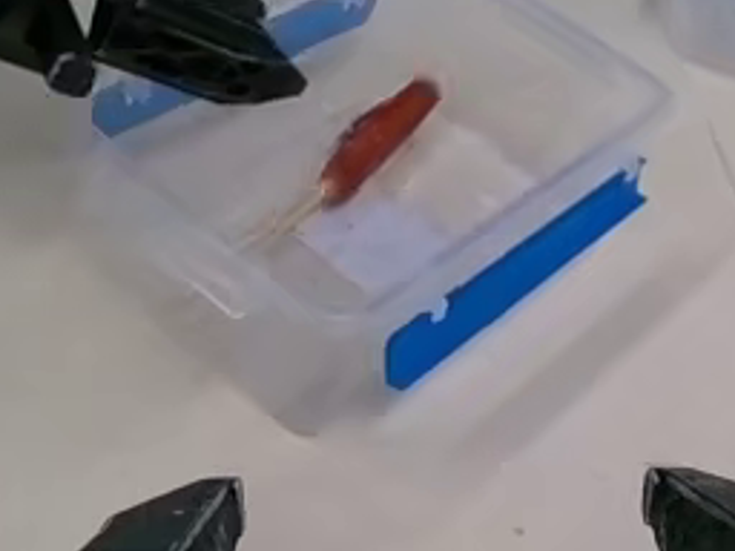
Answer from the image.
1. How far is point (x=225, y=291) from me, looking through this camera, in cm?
That's 36.7 cm.
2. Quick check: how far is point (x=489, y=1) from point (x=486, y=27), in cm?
About 1.4 cm apart.
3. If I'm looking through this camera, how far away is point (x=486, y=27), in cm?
I'd say 50.6 cm.
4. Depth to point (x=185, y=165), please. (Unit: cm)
I'd say 45.7 cm.
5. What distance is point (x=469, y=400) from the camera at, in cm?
The depth is 39.9 cm.
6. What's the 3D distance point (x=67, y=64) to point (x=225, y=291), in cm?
My estimate is 8.4 cm.
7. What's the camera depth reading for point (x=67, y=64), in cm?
Looks like 36.3 cm.
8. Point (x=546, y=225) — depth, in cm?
Estimated at 40.0 cm.
